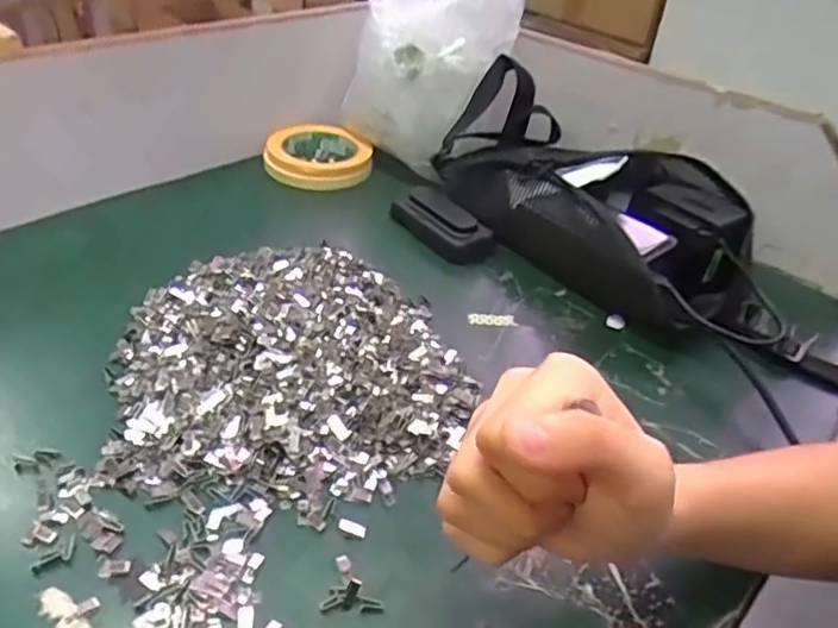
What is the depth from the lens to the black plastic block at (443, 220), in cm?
59.7
